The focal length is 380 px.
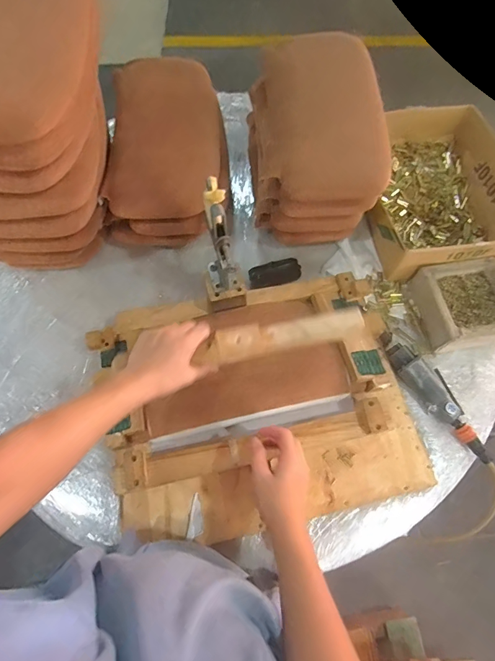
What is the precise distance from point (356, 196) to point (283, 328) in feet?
0.92

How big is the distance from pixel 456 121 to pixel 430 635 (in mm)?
1546

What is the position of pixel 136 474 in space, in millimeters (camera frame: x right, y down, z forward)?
(-174, 225, 592)

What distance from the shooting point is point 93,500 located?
660mm

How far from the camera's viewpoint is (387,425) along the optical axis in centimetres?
65.8

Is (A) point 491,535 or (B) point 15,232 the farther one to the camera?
(A) point 491,535

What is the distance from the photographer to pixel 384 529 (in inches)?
26.10

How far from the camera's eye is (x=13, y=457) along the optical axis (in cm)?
38.7

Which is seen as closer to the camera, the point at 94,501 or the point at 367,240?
the point at 94,501

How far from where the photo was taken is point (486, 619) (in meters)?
1.21

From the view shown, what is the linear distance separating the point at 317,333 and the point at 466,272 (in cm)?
40.2

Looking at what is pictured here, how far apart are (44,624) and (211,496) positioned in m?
0.42

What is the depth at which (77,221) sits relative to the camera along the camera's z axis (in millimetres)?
684

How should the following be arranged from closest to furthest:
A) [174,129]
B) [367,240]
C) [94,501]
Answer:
[94,501], [174,129], [367,240]

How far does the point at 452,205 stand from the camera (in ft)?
2.98

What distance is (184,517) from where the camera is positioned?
0.63 m

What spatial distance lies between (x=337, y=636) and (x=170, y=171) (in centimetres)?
74.4

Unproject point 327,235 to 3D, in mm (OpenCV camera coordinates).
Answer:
(175, -207, 828)

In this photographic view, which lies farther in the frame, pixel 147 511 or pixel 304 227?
pixel 304 227

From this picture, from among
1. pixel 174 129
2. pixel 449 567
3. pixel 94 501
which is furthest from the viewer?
pixel 449 567

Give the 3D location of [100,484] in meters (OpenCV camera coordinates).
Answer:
(-0.259, 0.271, 0.670)

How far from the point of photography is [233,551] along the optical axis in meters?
0.63

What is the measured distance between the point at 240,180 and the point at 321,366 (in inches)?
21.47
